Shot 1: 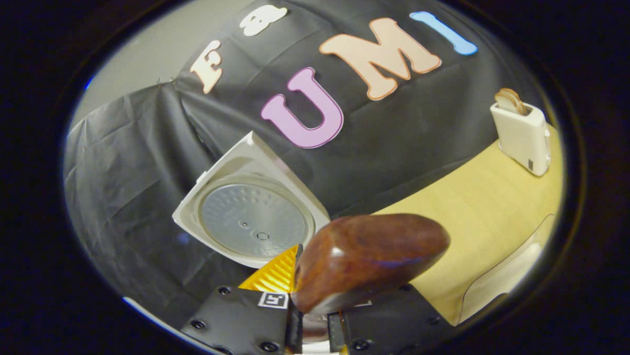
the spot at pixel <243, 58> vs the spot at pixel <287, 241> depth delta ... 0.267 metres.
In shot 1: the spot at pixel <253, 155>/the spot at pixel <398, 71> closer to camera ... The spot at pixel <253, 155>.
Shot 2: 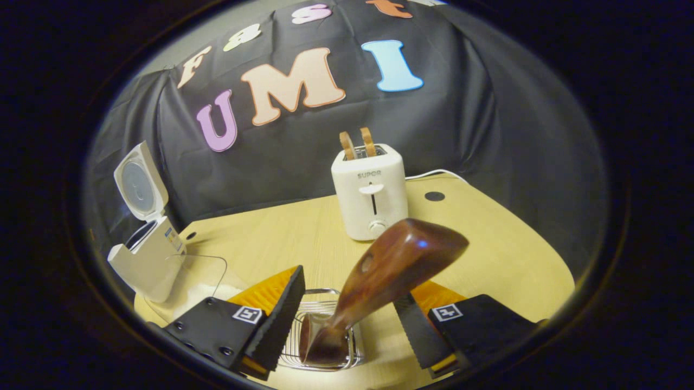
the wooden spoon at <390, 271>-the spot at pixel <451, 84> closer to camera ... The wooden spoon at <390, 271>.
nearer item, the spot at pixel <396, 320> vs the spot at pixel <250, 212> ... The spot at pixel <396, 320>.
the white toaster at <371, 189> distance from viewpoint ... 0.278 metres.
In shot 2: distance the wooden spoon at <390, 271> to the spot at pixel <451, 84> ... 0.785 metres.
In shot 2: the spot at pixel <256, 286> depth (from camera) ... 0.098 metres.
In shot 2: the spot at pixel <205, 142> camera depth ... 0.608 metres.
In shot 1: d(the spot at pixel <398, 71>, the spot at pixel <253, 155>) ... 0.590 metres.
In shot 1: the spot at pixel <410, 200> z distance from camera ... 0.489 metres.
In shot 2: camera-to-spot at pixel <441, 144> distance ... 0.575 metres.
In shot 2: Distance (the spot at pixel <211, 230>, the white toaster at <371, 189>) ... 0.637 metres.
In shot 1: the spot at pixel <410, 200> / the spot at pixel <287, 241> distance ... 0.439 metres.
